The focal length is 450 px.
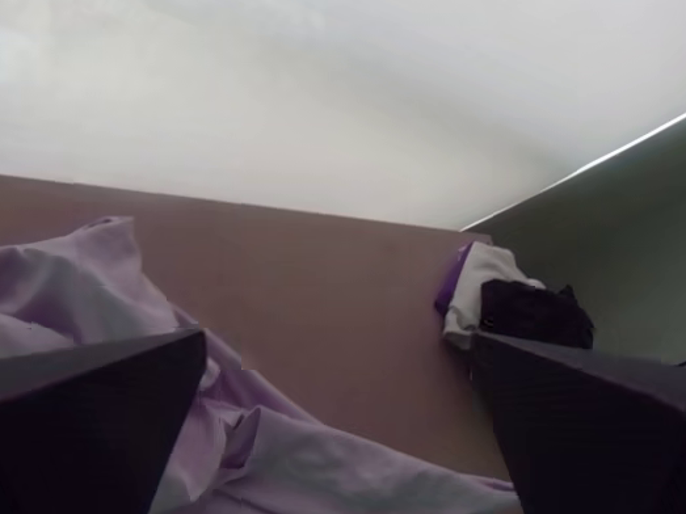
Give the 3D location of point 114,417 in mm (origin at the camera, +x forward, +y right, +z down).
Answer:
(67, -39, 28)

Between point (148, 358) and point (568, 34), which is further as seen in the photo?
point (568, 34)

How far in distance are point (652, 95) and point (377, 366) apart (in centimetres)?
79.1

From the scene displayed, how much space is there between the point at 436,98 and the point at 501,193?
1.585 feet

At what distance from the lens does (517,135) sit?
0.840 meters

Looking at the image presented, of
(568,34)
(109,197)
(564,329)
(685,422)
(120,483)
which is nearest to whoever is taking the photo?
(685,422)

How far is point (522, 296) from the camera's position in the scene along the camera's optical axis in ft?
2.074

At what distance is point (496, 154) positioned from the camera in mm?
897

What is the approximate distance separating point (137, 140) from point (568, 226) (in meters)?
1.431

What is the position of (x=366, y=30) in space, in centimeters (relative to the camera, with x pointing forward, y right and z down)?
(52.7, 3.1, -28.8)

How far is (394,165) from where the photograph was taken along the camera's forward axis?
85.8cm

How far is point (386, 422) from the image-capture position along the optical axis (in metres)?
0.537

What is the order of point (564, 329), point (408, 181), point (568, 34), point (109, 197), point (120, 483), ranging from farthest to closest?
point (408, 181) → point (564, 329) → point (568, 34) → point (109, 197) → point (120, 483)

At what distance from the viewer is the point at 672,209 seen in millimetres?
1534

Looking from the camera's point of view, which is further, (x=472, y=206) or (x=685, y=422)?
(x=472, y=206)

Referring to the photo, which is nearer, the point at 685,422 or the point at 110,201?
the point at 685,422

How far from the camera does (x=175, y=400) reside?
9.0 centimetres

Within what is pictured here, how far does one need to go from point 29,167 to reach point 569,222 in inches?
60.67

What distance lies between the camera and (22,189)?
1.099 ft

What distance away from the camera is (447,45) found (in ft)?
1.883

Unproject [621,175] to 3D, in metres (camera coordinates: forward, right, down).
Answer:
(1.102, 0.796, -0.222)

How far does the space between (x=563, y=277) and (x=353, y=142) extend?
61.48 inches

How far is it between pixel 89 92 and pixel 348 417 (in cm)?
52.3
